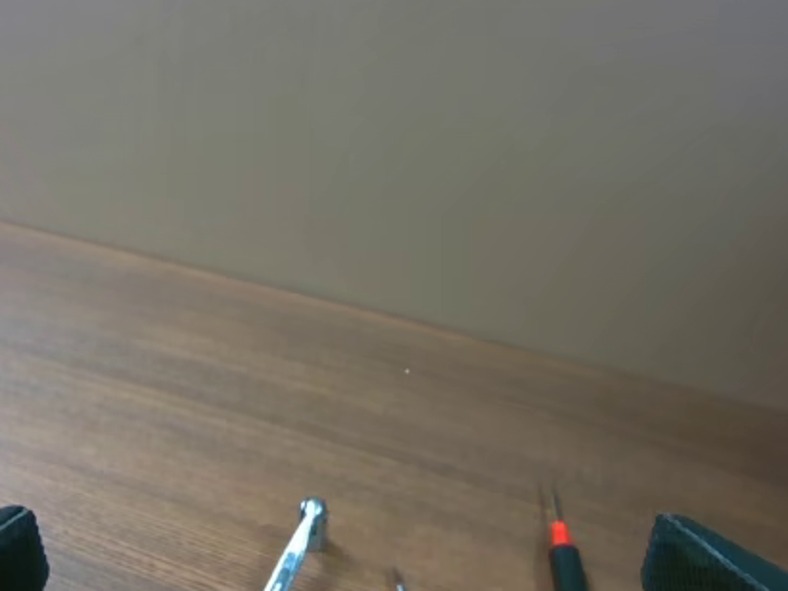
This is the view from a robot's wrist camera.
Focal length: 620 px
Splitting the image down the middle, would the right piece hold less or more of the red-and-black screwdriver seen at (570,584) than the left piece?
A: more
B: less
A
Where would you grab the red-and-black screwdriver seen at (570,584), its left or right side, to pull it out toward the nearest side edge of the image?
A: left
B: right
B
